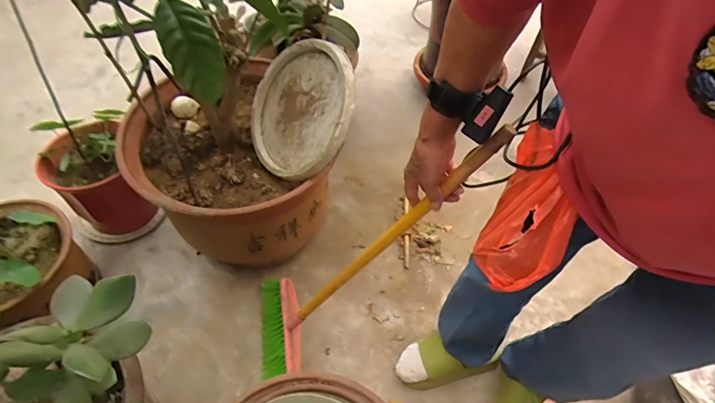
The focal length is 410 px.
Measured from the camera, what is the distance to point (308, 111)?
833 millimetres

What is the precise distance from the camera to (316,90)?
32.68 inches

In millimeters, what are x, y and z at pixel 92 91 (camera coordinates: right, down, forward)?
(-1049, -436, 1611)

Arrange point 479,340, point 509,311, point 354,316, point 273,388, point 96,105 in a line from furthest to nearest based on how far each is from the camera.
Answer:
point 96,105 > point 354,316 > point 479,340 > point 509,311 > point 273,388

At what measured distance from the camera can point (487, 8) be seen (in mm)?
338

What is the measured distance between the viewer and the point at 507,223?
1.560 feet

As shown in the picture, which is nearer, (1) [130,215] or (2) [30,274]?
(2) [30,274]

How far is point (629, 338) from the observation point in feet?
1.665

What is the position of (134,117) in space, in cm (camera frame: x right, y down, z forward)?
(-50.6, -19.1, 92.2)

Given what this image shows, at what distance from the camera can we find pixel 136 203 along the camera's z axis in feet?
3.527

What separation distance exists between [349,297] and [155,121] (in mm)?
634

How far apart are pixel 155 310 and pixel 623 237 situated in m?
0.989

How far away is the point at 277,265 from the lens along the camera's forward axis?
1.101 meters

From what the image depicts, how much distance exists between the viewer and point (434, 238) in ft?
3.761

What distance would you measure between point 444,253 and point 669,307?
2.186 feet

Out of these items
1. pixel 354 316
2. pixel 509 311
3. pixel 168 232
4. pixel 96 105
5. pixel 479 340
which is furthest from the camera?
pixel 96 105

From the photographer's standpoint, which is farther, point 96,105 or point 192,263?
point 96,105

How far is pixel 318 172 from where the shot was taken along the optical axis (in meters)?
0.801

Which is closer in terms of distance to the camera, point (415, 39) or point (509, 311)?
point (509, 311)

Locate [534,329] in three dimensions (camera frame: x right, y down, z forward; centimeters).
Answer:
(44.6, 32.2, 102.3)

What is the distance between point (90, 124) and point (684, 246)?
1.270m

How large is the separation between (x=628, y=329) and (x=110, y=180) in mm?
1080

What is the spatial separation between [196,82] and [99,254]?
0.792 meters
